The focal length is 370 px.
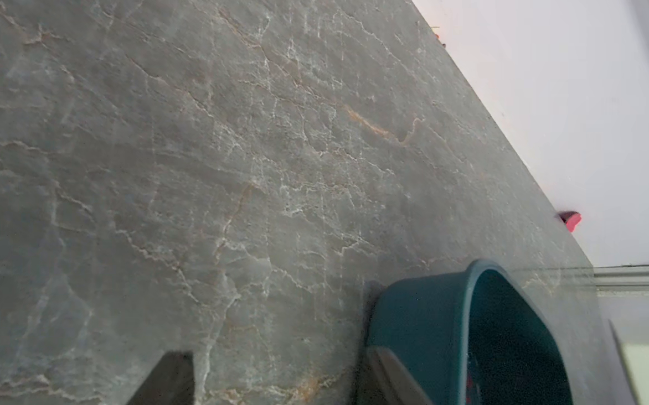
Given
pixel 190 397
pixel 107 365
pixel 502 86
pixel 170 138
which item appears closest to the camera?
pixel 190 397

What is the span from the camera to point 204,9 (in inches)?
7.36

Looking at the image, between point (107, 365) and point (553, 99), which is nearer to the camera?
point (107, 365)

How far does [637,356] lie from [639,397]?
0.014 metres

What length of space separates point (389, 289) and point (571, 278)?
1.727 feet

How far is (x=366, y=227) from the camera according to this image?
10.45 inches

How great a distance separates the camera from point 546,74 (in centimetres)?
48.7

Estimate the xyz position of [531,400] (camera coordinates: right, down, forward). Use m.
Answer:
(0.142, 0.128, 0.302)

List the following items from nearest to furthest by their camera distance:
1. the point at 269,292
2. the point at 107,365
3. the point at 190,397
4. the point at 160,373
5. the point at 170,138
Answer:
the point at 160,373 < the point at 190,397 < the point at 107,365 < the point at 170,138 < the point at 269,292

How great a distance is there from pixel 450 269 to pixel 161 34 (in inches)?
11.41

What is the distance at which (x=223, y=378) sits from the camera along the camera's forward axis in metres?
0.168

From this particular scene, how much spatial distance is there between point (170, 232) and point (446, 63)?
1.260ft

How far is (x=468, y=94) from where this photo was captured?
47.3cm

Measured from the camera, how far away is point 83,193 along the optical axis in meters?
0.132

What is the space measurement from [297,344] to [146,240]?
0.313 ft

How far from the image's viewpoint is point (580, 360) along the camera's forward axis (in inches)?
23.38

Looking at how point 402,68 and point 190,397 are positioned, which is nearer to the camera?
point 190,397

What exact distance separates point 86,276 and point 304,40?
0.190 metres

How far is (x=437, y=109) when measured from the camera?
0.395 m

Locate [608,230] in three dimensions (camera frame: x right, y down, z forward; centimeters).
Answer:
(48.3, 3.9, 73.3)

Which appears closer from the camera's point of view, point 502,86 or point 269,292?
point 269,292

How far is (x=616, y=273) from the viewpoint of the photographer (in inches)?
32.10

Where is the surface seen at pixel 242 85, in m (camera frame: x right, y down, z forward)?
(-0.046, -0.061, 0.200)
